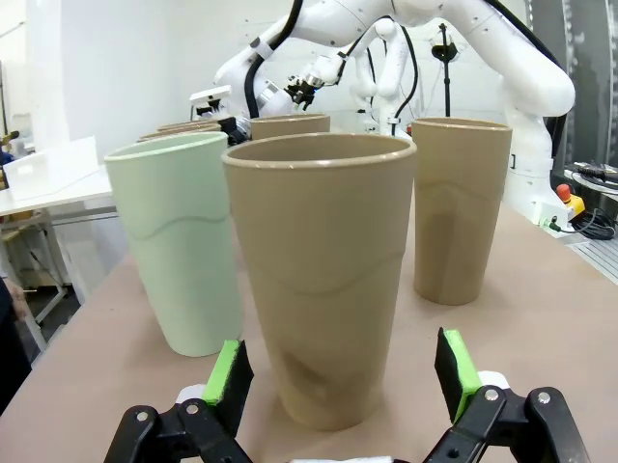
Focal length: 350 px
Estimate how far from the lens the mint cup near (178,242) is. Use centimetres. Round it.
21
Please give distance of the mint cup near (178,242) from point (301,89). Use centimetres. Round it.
177
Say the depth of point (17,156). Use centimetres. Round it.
179
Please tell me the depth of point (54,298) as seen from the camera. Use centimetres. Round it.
195
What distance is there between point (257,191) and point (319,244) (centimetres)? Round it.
3
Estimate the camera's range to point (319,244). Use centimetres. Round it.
13
